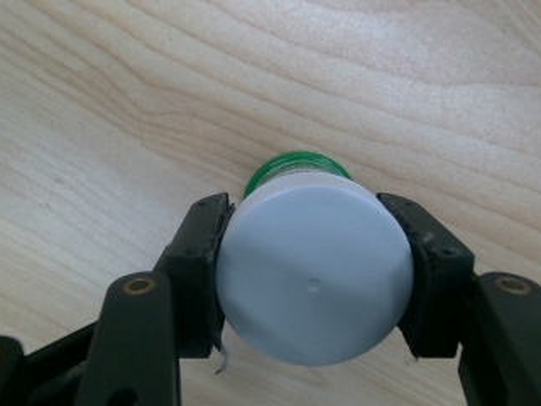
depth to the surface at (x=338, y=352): 6.9 centimeters
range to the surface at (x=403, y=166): 12.0 centimeters
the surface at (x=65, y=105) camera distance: 11.8 centimeters
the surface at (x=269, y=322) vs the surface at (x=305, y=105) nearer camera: the surface at (x=269, y=322)
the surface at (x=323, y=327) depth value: 6.8 centimeters
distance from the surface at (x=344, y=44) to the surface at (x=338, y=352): 8.8 centimeters
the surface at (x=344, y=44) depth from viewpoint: 11.1 centimeters
